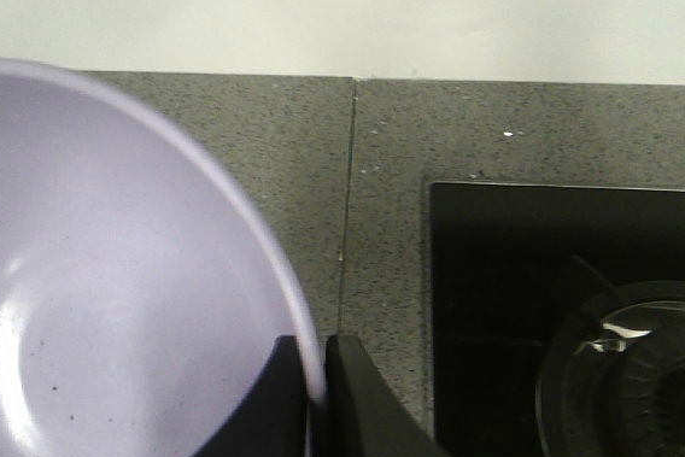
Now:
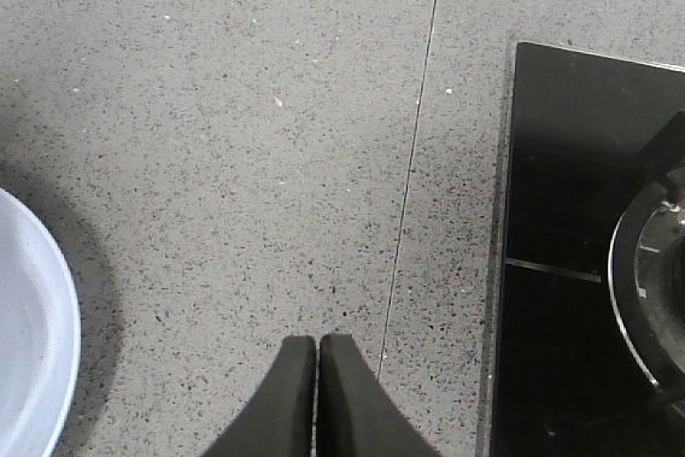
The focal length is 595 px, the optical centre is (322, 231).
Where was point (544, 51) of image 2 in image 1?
[456, 188]
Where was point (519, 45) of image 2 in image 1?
[432, 185]
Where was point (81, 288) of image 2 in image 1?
out of view
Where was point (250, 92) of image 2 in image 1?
hidden
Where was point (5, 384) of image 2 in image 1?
out of view
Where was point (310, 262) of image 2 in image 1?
hidden
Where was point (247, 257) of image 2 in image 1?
hidden
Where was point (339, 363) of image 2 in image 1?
on the gripper
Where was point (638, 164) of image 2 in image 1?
[554, 297]
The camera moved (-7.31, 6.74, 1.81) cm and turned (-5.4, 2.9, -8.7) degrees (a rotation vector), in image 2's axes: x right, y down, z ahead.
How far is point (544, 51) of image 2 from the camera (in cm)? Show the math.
Same point in image 1: (456, 188)
Lens distortion: small
Without the rotation = (456, 188) rotated by (5.4, -2.9, 8.7) degrees = (435, 151)
Disparity in x = 435 - 544 = -109 px
Pixels from centre = 435 - 322 = 113 px
Depth = (focal length × move right - pixels from centre × move ahead) / disparity = (595 × (-7.31) - 113 × 1.81) / (-109) = (-4349.45 - 204.53) / (-109) = -4553.98 / (-109) = 41.8 cm
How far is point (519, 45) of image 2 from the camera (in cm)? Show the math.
Same point in image 1: (432, 185)
Lens distortion: small
Without the rotation = (432, 185) rotated by (5.4, -2.9, 8.7) degrees = (412, 144)
Disparity in x = 412 - 519 = -107 px
Pixels from centre = 412 - 322 = 90 px
Depth = (focal length × move right - pixels from centre × move ahead) / disparity = (595 × (-7.31) - 90 × 1.81) / (-107) = (-4349.45 - 162.9) / (-107) = -4512.35 / (-107) = 42.2 cm
